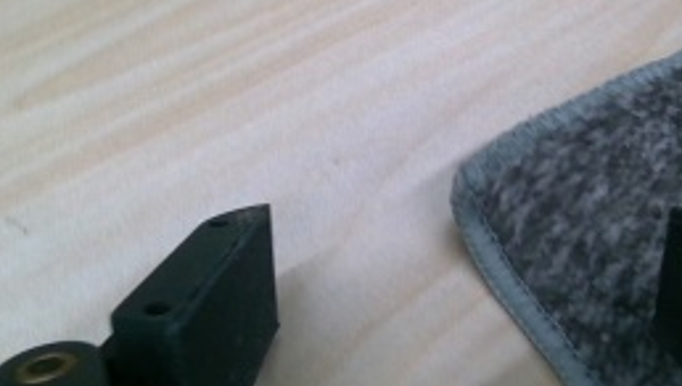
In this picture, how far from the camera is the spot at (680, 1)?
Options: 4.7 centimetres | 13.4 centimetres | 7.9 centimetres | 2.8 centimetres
13.4 centimetres
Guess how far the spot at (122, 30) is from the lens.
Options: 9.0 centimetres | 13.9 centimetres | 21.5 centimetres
13.9 centimetres
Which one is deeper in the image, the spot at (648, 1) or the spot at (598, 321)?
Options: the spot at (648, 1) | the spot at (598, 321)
the spot at (648, 1)
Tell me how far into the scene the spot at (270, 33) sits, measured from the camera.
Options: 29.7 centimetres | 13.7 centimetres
13.7 centimetres
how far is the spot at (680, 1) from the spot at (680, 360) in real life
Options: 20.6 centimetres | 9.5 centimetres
9.5 centimetres
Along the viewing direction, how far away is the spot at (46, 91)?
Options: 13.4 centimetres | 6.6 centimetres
13.4 centimetres
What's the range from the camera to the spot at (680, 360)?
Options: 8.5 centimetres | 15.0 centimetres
8.5 centimetres
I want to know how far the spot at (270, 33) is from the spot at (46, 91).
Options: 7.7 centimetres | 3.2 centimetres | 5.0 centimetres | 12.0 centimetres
5.0 centimetres
